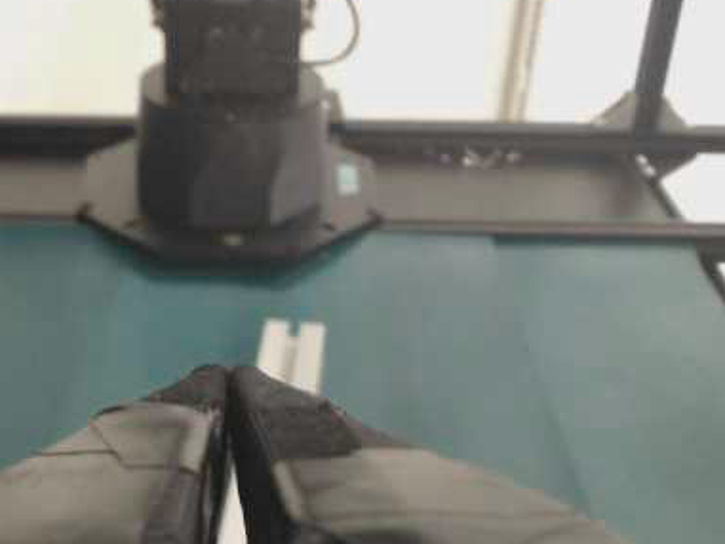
Roughly how far is the point at 520,417 from the point at 335,244 in the actual scene? Use mm. Digits only. -> 230
Calculate the distance from the point at 507,246 to the point at 330,206. Use mm. Digits only. -> 130
Tell me the distance between the point at 379,409 and the point at 493,455. Use mm. Digits only. -> 70
More than 320 millimeters between the camera and the point at 520,417? True or false? -> true
Where along the depth axis is the point at 330,206, counting from the camera? Use mm. Digits only. -> 883
